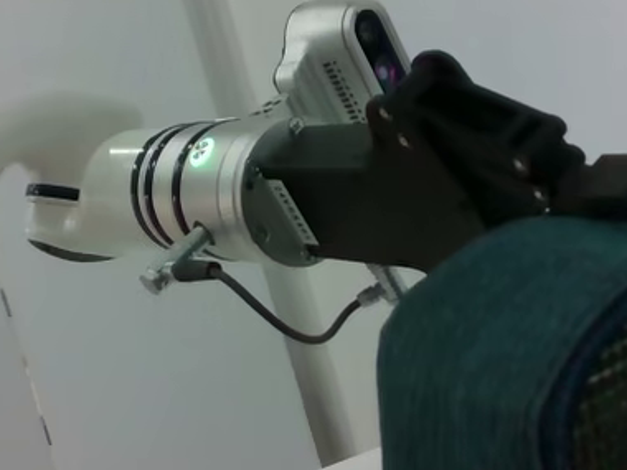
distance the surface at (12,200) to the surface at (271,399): 0.45 m
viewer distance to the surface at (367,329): 1.27 m
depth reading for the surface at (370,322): 1.25 m
